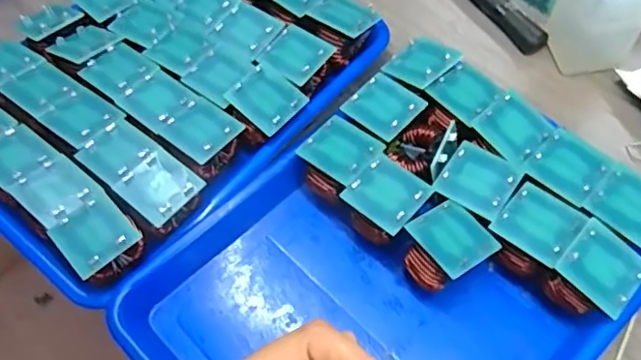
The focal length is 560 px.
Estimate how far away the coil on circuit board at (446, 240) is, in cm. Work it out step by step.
Edge pixels: (410, 278), (485, 228)
Physical size ≈ 6.1 cm
Size in the image = sqrt((485 - 410)^2 + (278 - 228)^2) = 90 px
Depth = focal length * physical size / size in the image = 560 * 6.1 / 90 = 38.0 cm
